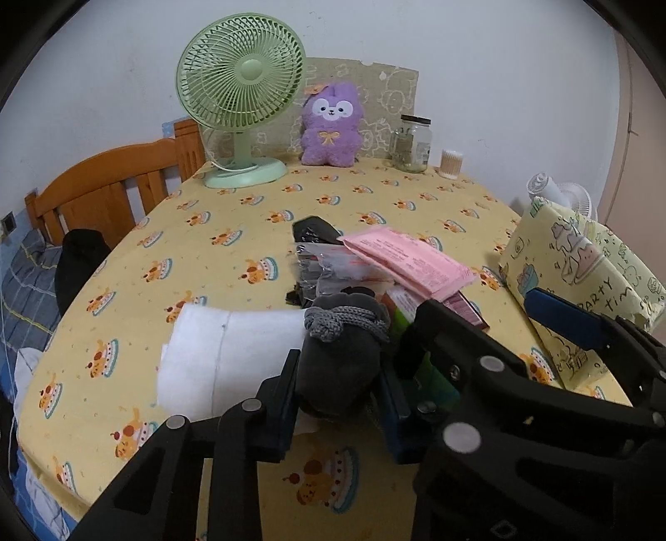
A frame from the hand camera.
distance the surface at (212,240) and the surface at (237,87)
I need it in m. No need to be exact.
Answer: 0.24 metres
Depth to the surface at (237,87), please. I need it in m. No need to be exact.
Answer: 0.27 metres
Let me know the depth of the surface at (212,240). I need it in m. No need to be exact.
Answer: 0.27 metres
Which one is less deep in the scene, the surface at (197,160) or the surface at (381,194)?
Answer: the surface at (381,194)
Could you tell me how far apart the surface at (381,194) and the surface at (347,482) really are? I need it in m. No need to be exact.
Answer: 0.40 metres
